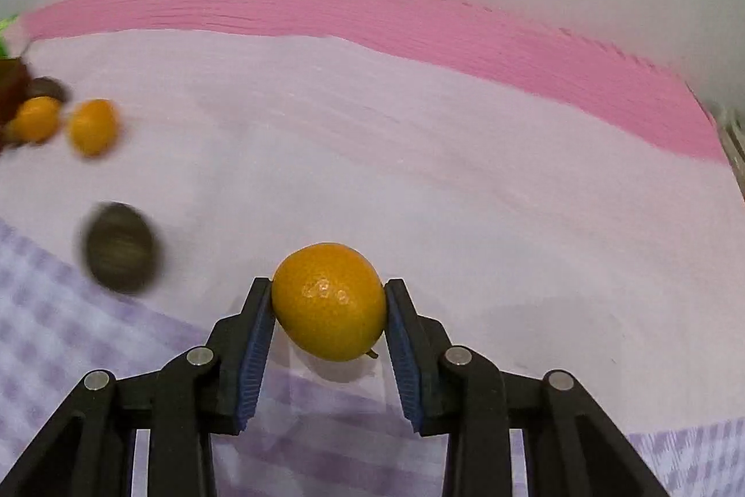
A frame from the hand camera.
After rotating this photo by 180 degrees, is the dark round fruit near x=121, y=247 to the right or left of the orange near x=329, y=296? right
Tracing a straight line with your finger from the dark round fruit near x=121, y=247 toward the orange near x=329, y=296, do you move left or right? right
